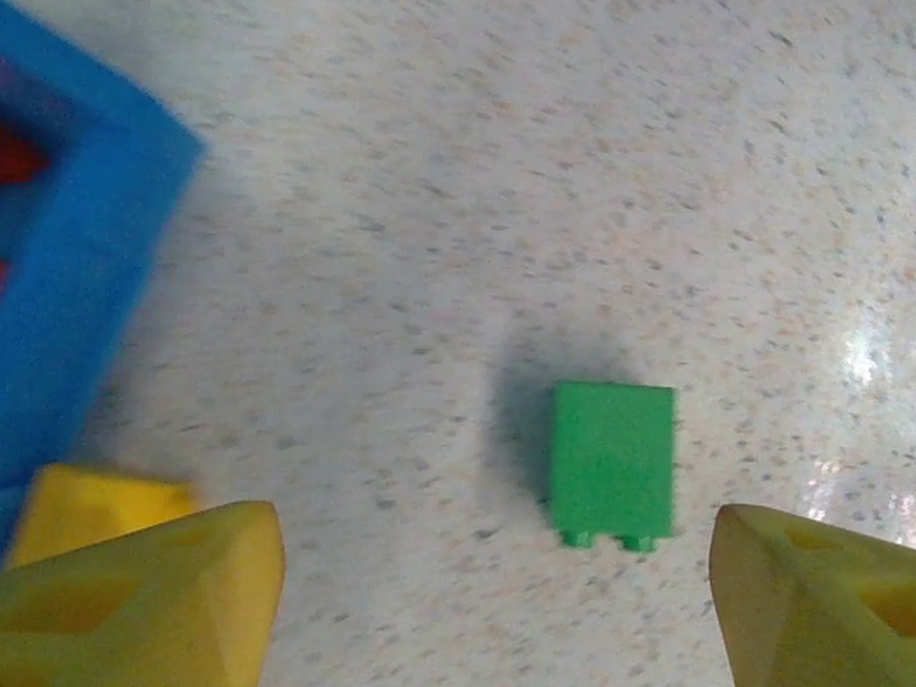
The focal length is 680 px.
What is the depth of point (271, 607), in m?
0.09
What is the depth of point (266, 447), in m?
0.21
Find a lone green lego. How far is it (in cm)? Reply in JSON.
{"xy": [615, 462], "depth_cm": 17.7}
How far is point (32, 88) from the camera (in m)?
0.17
